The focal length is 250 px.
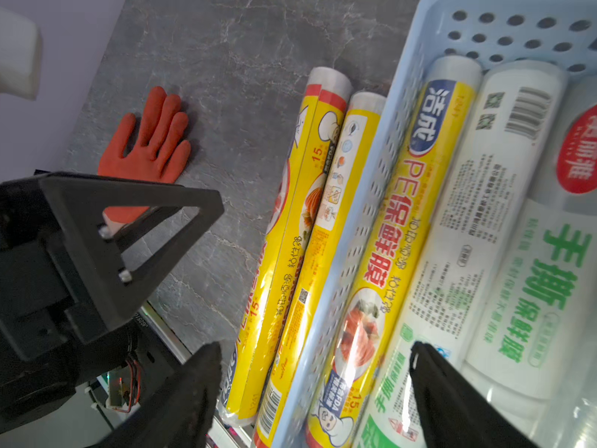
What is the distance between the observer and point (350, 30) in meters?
0.237

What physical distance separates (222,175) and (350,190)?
0.161 m

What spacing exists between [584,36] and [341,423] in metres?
0.275

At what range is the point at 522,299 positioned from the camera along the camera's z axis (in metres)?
0.145

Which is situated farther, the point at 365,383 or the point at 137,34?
the point at 137,34

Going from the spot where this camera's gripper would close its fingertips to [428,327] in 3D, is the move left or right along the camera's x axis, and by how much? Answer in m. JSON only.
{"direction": "right", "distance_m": 0.076}

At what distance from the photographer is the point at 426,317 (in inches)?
6.47

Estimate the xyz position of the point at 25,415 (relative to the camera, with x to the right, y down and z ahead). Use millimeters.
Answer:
(-228, 150, 226)

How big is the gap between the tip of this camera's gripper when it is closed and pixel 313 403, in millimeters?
143

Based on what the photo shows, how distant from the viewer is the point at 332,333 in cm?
19.9

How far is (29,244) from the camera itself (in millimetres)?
103

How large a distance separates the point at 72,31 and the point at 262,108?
0.340 meters

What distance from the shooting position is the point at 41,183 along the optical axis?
101mm

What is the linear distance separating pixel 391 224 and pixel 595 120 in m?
0.126

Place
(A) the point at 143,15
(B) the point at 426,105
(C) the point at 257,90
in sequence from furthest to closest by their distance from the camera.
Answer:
(A) the point at 143,15 > (C) the point at 257,90 > (B) the point at 426,105

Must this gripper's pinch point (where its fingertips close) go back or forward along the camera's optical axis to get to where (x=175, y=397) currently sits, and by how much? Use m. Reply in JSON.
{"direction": "back", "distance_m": 0.023}

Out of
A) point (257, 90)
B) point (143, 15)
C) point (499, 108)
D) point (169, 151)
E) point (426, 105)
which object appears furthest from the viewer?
point (143, 15)

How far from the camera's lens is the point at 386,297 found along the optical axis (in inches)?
7.13

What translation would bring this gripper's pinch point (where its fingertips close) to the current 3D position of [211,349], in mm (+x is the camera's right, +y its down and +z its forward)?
(-41, -8, -3)

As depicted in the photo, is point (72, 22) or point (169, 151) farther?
point (72, 22)

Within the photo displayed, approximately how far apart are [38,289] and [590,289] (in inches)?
10.45

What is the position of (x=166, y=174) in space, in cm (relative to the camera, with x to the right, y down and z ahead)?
(-16.0, -5.6, 31.3)

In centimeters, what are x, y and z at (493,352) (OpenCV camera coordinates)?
(12.1, 7.5, 15.1)

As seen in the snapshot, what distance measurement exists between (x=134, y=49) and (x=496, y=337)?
500 mm

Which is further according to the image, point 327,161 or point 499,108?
point 327,161

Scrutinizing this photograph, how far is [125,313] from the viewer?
4.83 inches

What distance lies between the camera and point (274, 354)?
0.765 ft
